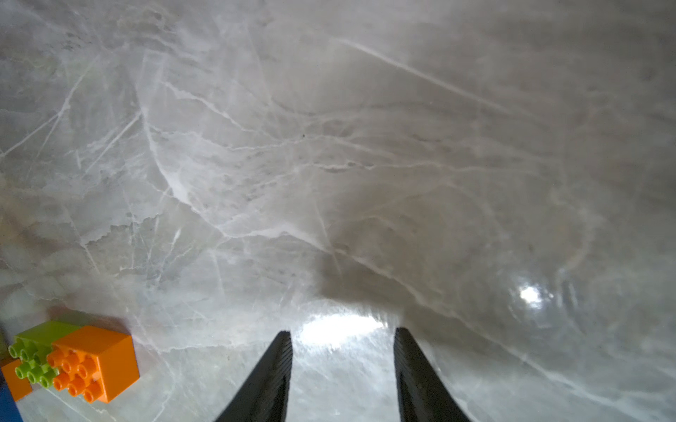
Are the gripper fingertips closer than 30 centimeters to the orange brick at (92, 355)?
yes
